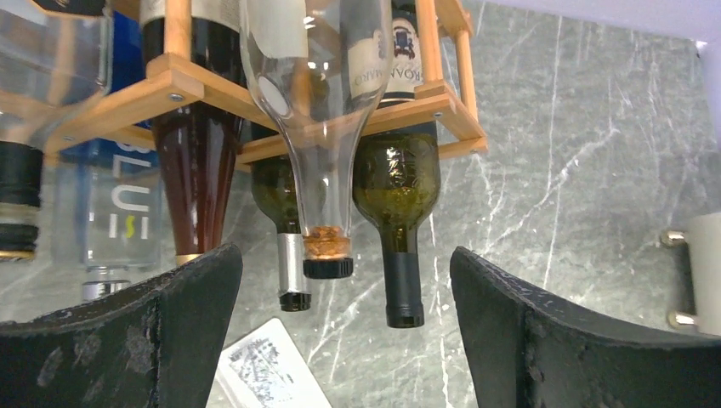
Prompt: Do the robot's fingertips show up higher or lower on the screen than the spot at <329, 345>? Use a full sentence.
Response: In the shot, the robot's fingertips appear higher than the spot at <329, 345>.

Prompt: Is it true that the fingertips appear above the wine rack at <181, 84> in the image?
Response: No.

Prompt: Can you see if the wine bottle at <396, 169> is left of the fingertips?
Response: No.

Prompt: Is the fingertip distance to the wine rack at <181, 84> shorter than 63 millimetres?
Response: No.

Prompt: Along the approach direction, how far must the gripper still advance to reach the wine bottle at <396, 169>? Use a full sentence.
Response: In the gripper's forward direction, the gap from the tips to the wine bottle at <396, 169> measures 11.3 centimetres.

